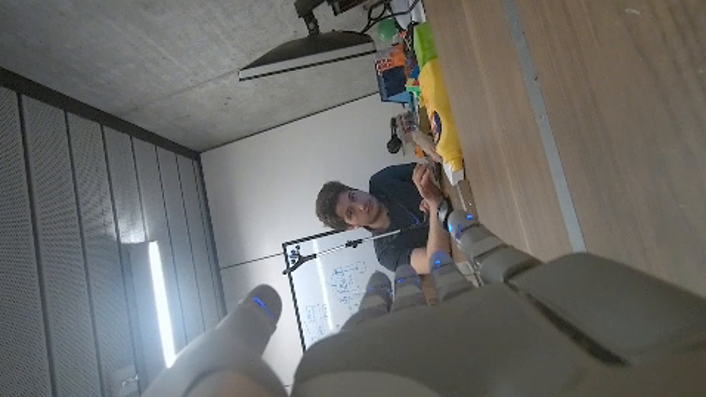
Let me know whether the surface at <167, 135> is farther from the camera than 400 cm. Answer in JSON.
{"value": false}

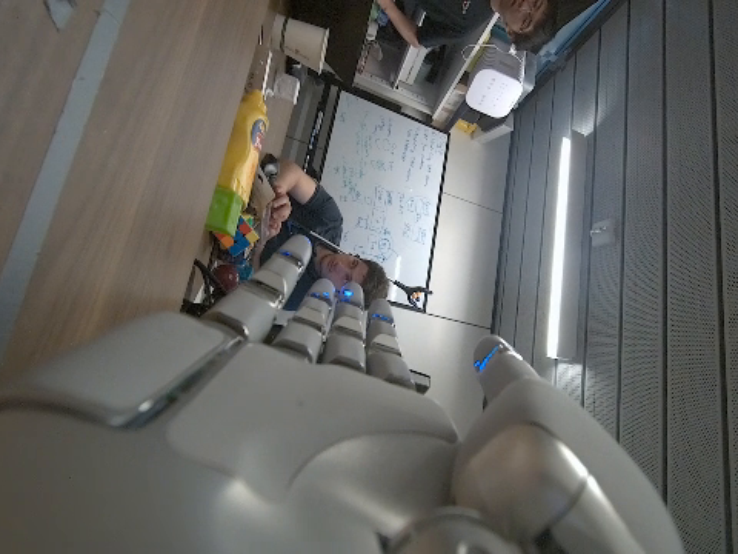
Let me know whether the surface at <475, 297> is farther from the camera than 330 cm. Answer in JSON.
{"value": false}

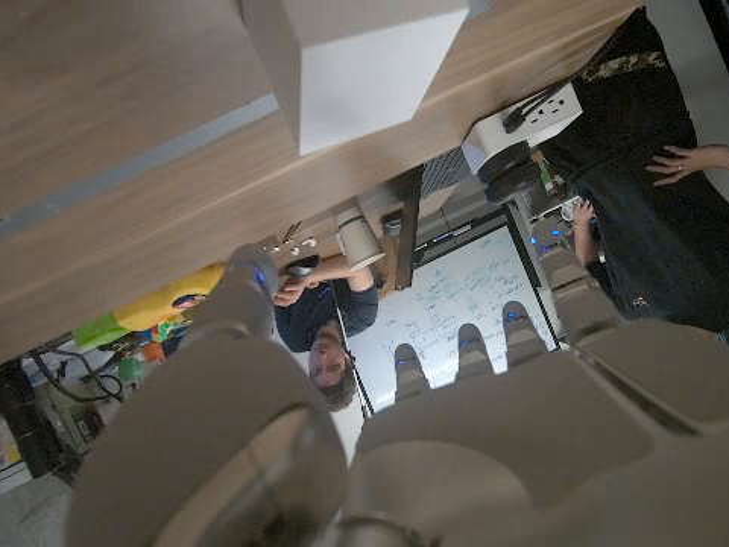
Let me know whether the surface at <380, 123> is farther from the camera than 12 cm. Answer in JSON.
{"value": true}

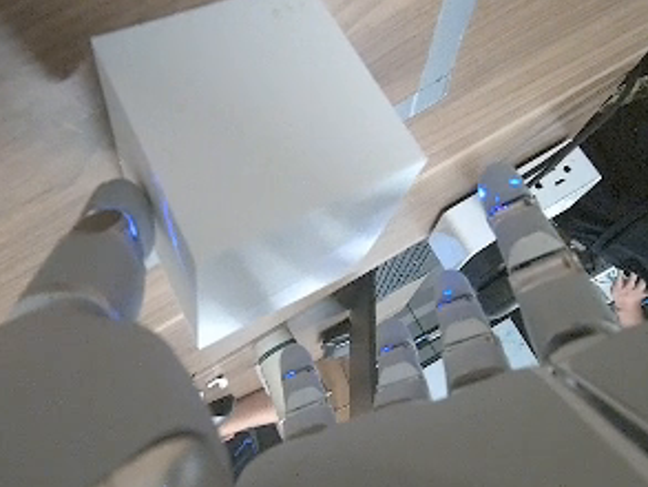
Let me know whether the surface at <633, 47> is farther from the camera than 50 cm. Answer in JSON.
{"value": false}

